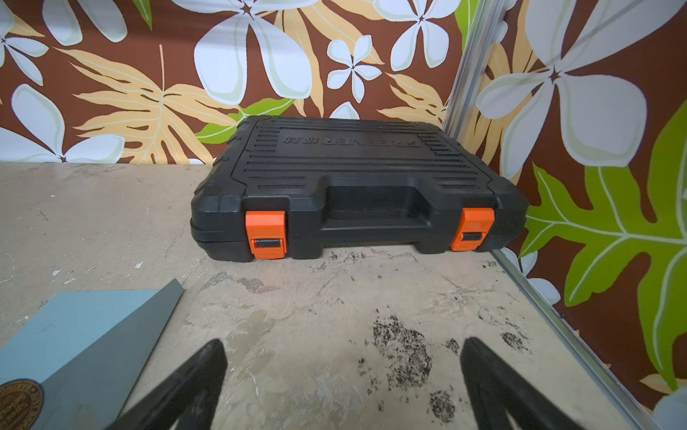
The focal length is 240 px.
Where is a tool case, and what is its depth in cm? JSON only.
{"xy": [308, 184], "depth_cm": 25.3}
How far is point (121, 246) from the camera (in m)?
0.272
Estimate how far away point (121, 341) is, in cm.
16.6
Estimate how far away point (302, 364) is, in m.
0.193
